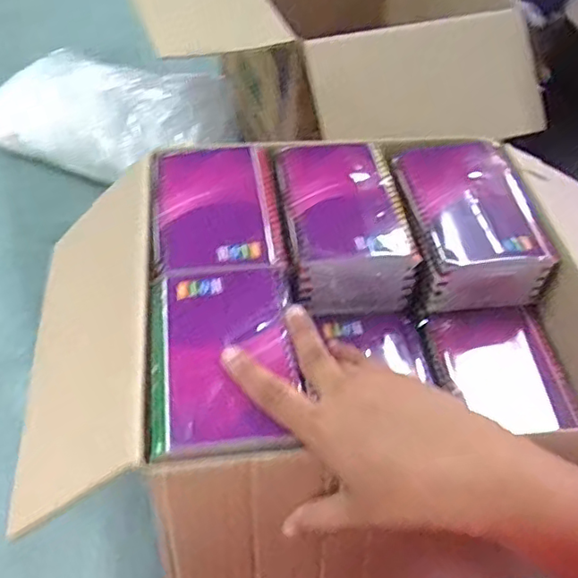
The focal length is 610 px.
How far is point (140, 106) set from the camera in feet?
2.558

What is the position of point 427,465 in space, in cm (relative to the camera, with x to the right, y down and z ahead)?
(6.9, 8.8, 30.6)

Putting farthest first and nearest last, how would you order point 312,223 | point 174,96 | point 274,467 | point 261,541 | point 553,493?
point 174,96
point 312,223
point 261,541
point 274,467
point 553,493

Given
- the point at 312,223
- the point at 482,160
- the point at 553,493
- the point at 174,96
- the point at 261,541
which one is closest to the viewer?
the point at 553,493

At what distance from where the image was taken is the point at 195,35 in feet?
2.257

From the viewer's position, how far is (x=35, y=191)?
86.2cm

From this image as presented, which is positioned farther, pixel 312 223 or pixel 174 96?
pixel 174 96

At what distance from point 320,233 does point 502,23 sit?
44.1cm

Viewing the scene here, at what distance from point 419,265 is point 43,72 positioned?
2.324 ft

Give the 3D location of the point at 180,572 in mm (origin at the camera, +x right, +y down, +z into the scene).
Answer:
(-69, 178, 386)

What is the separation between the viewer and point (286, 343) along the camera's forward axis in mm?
391

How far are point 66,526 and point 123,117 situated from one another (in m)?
0.492

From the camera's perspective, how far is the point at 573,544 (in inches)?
12.48

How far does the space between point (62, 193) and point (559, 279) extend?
664mm

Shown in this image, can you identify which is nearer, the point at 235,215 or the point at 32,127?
the point at 235,215

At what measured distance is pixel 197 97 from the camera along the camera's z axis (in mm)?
780

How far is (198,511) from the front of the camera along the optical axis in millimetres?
357

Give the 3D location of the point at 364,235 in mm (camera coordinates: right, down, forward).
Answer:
(55, -39, 444)

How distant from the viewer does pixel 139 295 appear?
41.6 cm

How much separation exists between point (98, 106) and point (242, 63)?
0.641 feet

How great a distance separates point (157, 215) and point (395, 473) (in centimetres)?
26.9

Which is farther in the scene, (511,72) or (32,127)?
(32,127)

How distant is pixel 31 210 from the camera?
2.753 feet
